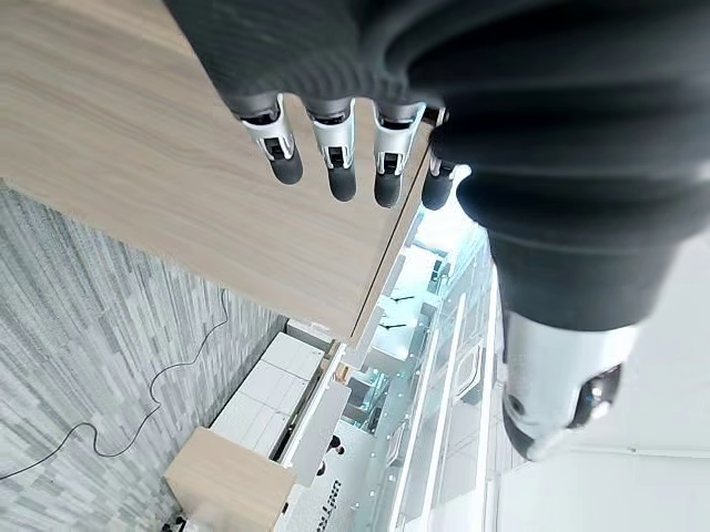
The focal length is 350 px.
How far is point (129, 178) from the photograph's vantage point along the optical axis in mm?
611

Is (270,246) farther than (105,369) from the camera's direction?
No

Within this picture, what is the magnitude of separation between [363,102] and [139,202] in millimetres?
484

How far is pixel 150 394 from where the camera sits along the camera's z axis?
166.1cm

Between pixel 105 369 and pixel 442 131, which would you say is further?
pixel 105 369

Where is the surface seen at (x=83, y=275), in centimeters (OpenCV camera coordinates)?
(-81.9, -2.8, 102.0)

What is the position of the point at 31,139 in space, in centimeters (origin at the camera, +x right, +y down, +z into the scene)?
(-60.7, -26.8, 63.0)

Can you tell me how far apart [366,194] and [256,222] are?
0.693 feet

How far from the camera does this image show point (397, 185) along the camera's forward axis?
0.621 ft

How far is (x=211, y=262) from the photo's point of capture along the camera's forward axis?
0.680 m

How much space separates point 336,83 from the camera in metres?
0.074

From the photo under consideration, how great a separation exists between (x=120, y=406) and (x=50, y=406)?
15.12 inches

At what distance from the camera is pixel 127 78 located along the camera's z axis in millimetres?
483

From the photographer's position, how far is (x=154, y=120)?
51.4 cm

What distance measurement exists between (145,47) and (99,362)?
119.0cm

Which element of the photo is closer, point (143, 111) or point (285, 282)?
point (143, 111)

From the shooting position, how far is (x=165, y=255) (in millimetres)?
712
